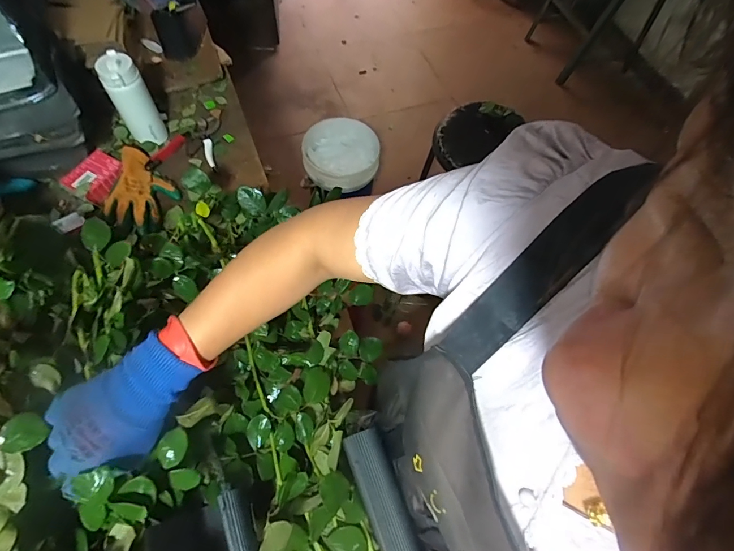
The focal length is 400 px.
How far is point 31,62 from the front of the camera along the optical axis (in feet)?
2.191

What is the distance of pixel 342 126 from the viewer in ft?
5.279

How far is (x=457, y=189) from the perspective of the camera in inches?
10.56

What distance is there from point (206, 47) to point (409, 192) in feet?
3.272

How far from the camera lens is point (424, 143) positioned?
6.795ft

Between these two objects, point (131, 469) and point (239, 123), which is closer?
point (131, 469)

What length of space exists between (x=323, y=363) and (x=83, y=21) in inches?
35.87

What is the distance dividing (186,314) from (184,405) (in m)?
0.250

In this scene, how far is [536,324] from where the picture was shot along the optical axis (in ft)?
0.774

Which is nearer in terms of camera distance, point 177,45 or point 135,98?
point 135,98

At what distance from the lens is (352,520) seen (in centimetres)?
53.4

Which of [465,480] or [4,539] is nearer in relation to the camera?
[465,480]

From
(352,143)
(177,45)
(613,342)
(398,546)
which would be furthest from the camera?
(352,143)

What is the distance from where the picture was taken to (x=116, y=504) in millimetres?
378

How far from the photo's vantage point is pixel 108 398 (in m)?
0.380

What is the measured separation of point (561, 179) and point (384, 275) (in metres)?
0.169

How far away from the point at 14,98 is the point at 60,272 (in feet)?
1.161

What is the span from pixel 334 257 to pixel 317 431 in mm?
297

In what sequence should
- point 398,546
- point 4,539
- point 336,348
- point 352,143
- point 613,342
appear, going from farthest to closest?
1. point 352,143
2. point 336,348
3. point 398,546
4. point 4,539
5. point 613,342

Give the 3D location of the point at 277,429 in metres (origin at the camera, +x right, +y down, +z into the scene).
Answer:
(-0.126, 0.217, 0.559)

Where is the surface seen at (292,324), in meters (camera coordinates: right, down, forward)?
(-0.125, 0.081, 0.661)

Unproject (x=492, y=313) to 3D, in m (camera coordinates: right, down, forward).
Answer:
(0.080, 0.025, 0.255)

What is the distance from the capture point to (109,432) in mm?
376
